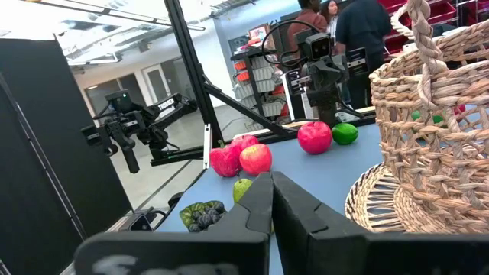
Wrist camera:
(1) Estimate the red apple at 315,137's real width, not how big it looks in the image.
Solution: About 7.6 cm
(2) distance from camera to the basket at 435,151?
Solution: About 19.7 cm
(3) Depth to the red apple at 315,137, please.
Solution: About 55.0 cm
(4) i need the depth for the green lime at 345,132
Solution: About 57.3 cm
